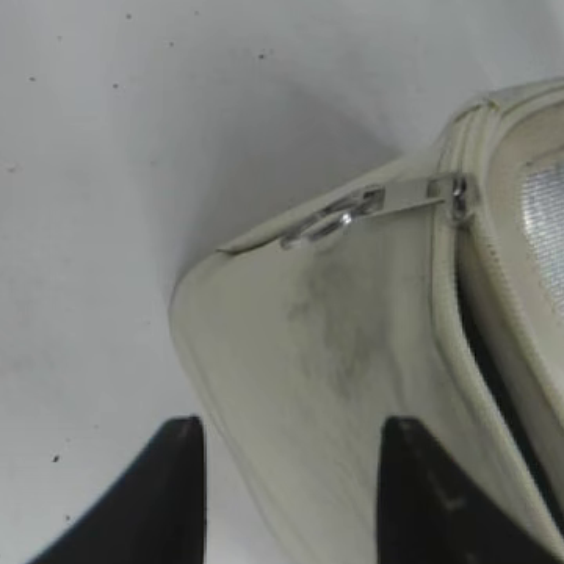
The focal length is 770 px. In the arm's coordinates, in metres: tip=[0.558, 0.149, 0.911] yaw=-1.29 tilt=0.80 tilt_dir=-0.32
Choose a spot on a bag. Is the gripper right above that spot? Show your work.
Bag: pixel (292, 428)
Going straight down, the gripper lands at: (49, 475)
Gap right in the picture: about 0.058 m
Gap up in the picture: about 0.014 m
Picture right, in the arm's axes = (cos(yaw), sin(yaw)) = (cos(-1.29), sin(-1.29)) = (0.277, -0.961)
Picture up, in the arm's axes = (-sin(yaw), cos(yaw)) = (0.961, 0.277)
Move = gap right * picture right + gap up * picture up = 0.058 * (0.277, -0.961) + 0.014 * (0.961, 0.277) = (0.030, -0.052) m
Target = tip + move = (0.558, 0.149) + (0.030, -0.052) = (0.588, 0.097) m
Length of the move = sqrt(0.030^2 + (-0.052)^2) = 0.060 m
Lined up (within 0.02 m)? 0.060 >= 0.02, so no
